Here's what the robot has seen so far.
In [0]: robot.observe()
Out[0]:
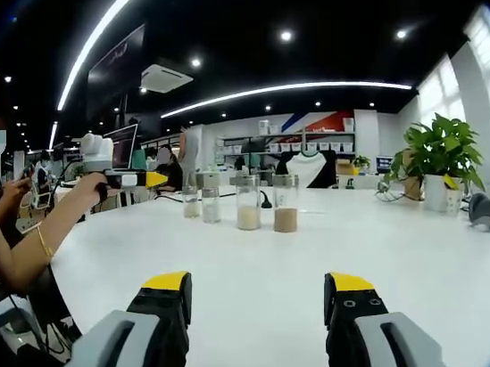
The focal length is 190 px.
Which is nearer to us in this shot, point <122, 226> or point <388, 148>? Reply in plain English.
point <122, 226>
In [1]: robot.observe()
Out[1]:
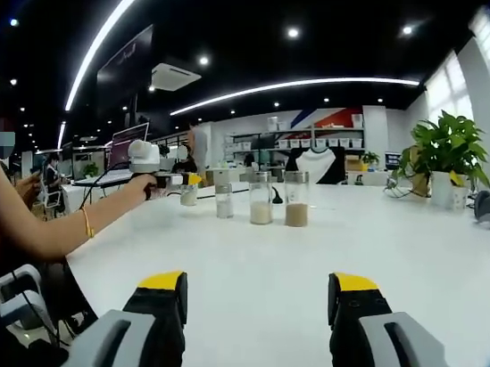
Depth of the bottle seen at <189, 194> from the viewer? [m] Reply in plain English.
It's 0.48 metres away.
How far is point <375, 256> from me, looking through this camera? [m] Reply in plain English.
The depth is 0.23 metres.
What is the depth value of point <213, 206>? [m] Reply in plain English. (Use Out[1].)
Roughly 0.62 metres from the viewpoint.
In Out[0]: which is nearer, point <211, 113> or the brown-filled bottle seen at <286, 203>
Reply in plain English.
Looks like the brown-filled bottle seen at <286, 203>.
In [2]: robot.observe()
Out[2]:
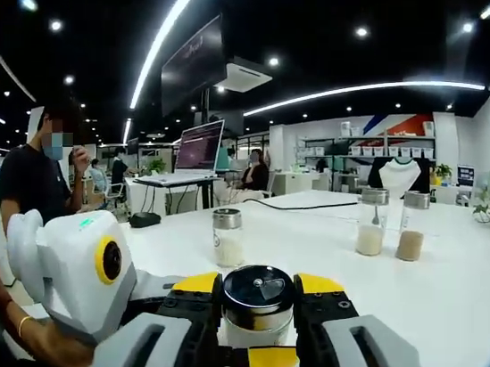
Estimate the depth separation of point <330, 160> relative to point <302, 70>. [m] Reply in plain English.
Close to 0.57 metres.
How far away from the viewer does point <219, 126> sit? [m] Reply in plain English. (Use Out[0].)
I'd say 5.90 metres.
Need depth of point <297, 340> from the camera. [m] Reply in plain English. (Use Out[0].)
Roughly 0.11 metres from the viewpoint.
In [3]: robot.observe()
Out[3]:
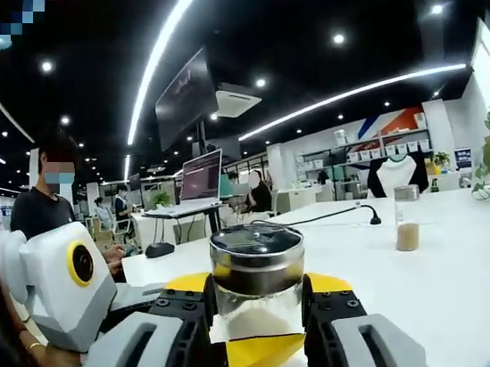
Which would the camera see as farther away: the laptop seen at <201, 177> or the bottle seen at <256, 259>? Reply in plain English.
It's the laptop.
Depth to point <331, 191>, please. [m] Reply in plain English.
Its depth is about 4.16 metres.
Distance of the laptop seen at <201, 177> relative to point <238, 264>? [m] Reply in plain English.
Close to 0.88 metres.
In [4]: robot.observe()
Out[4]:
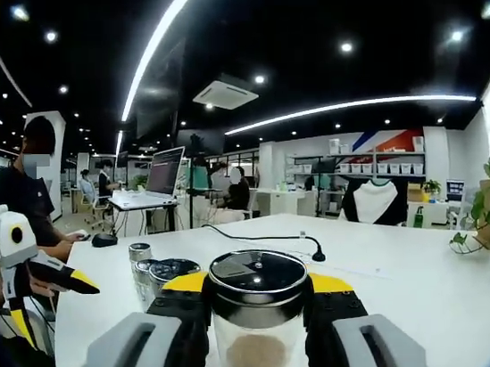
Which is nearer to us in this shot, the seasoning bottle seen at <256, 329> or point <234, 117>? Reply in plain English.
the seasoning bottle seen at <256, 329>
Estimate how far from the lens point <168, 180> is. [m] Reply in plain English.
0.84 metres or so.
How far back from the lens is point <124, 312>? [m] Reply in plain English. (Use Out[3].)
It's roughly 0.09 metres from the lens.
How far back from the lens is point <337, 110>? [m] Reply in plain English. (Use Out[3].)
It's roughly 4.72 metres from the lens.
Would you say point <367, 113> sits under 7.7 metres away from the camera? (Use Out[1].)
yes
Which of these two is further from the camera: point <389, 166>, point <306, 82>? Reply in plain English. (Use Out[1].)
It's point <306, 82>.
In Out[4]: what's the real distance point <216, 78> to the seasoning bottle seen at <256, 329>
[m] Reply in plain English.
Roughly 3.23 metres.
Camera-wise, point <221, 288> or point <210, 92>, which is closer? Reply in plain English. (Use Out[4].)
Point <221, 288>, it seems.
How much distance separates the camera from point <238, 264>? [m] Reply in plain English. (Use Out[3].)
Its depth is about 0.09 metres.
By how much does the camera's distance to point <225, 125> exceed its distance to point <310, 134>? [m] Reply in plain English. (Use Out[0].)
Approximately 0.97 metres.
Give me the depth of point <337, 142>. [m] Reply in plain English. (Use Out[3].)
It's about 4.92 metres away.
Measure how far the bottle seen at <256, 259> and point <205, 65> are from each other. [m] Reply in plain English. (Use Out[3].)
It's about 0.87 metres.
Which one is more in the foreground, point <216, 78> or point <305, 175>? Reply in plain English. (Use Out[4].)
Point <216, 78> is closer.
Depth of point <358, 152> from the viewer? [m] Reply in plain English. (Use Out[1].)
Its depth is about 4.18 metres.
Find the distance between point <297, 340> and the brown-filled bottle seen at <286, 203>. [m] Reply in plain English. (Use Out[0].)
The distance is about 0.29 metres.
